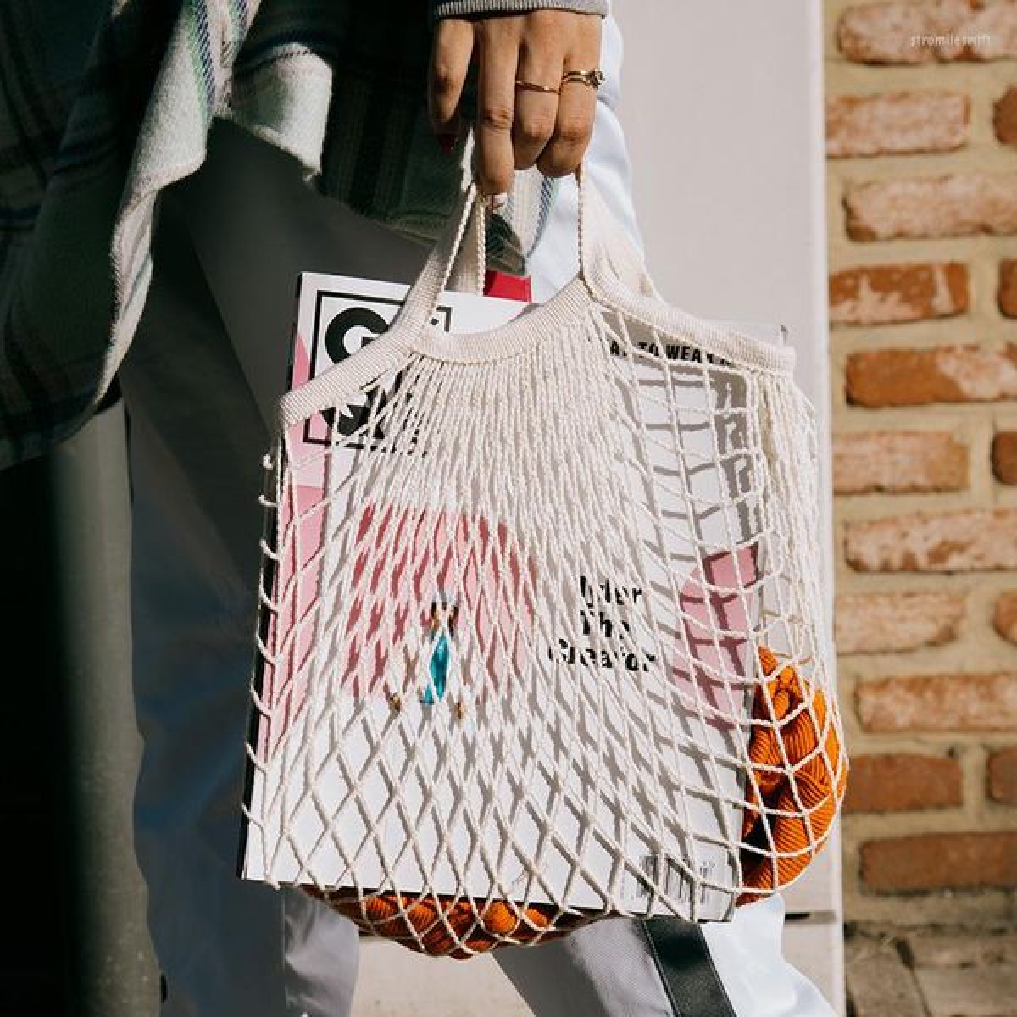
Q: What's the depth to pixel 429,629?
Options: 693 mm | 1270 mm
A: 1270 mm
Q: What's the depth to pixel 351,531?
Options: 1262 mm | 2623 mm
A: 1262 mm
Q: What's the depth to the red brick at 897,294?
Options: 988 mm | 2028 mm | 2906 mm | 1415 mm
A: 2028 mm
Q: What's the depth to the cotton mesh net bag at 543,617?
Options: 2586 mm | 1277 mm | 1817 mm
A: 1277 mm
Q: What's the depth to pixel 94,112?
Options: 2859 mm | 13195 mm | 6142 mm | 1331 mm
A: 1331 mm
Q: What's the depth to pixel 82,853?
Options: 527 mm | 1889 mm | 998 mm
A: 1889 mm
